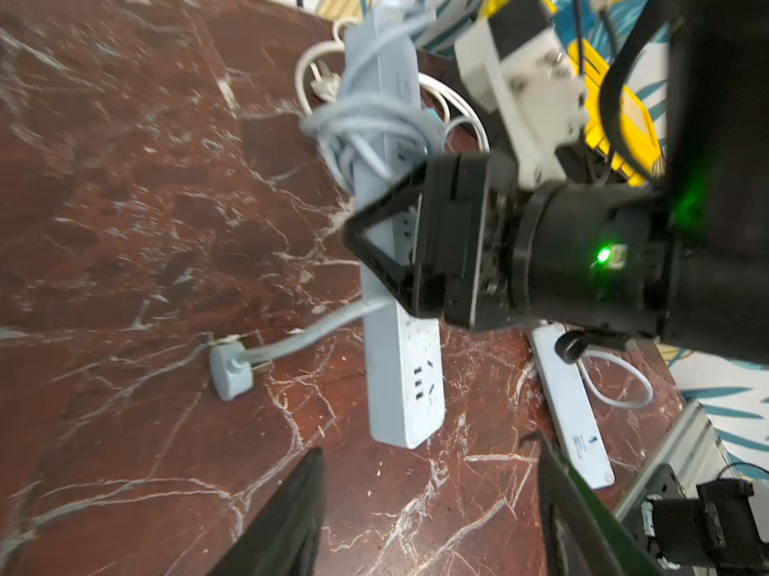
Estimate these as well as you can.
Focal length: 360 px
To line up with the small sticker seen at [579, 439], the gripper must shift right.
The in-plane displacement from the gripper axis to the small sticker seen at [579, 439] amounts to 6.7 in right and 10.8 in down.
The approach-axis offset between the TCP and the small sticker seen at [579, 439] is 8.5 in.
